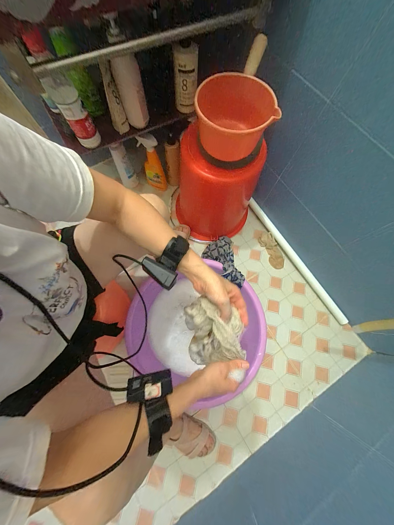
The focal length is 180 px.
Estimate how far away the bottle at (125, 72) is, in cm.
49.9
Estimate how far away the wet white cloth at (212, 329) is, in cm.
36.9
